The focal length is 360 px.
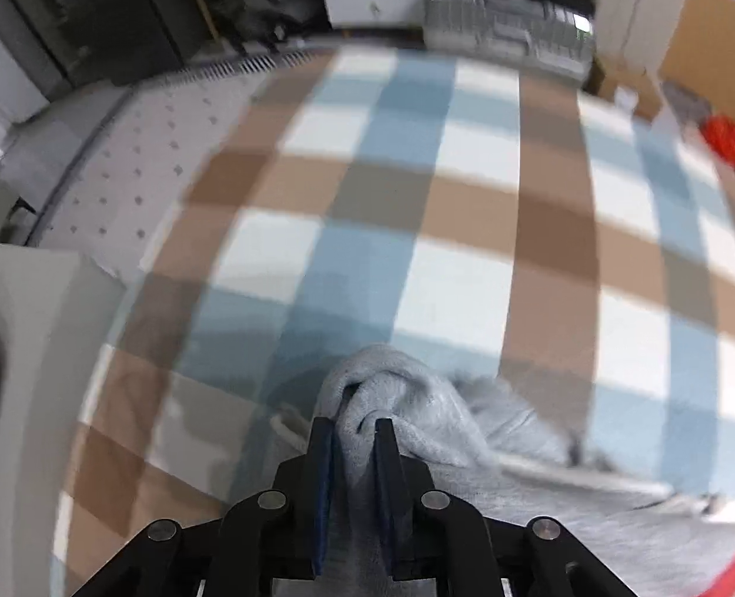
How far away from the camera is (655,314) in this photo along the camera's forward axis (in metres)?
0.186

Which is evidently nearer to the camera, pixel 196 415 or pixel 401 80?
pixel 196 415

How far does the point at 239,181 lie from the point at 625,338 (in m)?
0.287

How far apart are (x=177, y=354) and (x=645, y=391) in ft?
0.949

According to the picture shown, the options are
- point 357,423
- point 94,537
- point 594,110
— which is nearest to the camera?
point 357,423

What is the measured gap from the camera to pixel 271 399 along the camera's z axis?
18.5 cm

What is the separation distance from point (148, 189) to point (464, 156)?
1014 mm

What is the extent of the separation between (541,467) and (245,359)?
0.166 m

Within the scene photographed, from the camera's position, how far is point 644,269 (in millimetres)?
200

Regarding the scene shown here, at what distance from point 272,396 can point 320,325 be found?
0.047 meters

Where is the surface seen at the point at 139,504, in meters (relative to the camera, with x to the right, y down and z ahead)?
(-0.139, 0.122, 0.162)

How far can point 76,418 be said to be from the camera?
0.621 ft

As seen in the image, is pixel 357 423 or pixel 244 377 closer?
pixel 357 423

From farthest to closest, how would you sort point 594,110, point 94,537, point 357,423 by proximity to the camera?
point 594,110, point 94,537, point 357,423

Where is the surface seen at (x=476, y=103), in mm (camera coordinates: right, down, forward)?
(95, -172, 274)

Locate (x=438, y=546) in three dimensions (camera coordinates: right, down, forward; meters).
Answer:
(0.016, 0.052, 0.063)

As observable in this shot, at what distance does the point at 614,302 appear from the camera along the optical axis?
192 mm

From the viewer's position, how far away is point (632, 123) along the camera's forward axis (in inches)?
10.43

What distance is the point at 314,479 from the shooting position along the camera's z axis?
3.15 inches

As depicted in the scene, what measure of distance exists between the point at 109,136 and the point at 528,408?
5.393 feet

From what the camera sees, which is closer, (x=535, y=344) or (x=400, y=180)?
(x=535, y=344)

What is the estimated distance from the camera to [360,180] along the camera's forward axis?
9.51 inches

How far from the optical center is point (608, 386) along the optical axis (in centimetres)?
17.1
